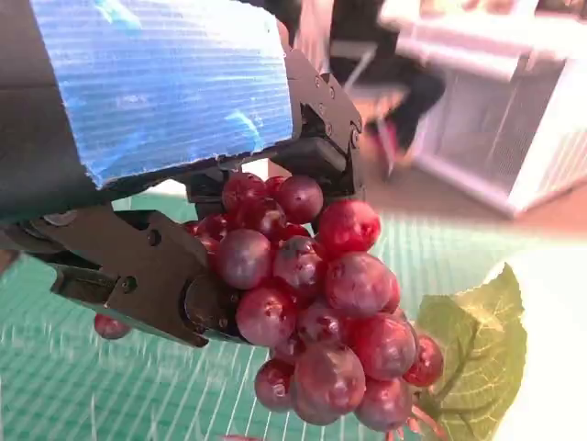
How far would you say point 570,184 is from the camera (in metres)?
1.667

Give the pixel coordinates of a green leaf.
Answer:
[477,354]

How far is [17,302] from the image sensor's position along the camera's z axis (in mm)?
242

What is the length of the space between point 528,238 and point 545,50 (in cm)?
111.1

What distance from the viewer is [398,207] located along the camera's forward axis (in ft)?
5.176

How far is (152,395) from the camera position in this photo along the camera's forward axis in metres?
0.195

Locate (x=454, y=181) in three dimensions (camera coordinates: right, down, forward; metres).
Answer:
(0.799, -0.204, 1.766)

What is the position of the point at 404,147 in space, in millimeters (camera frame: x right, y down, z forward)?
(565, -377, 1801)

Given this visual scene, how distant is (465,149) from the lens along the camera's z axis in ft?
5.516

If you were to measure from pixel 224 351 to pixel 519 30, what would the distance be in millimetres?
1356

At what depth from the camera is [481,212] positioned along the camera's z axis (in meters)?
1.556

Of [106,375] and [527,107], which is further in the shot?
[527,107]

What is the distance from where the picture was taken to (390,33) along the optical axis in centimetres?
144.8

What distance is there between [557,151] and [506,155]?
17.5 centimetres

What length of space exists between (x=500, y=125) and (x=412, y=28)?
548mm

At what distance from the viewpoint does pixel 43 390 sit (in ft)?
0.641

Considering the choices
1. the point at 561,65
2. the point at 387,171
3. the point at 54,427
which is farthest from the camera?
the point at 387,171

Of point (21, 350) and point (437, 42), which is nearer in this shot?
point (21, 350)
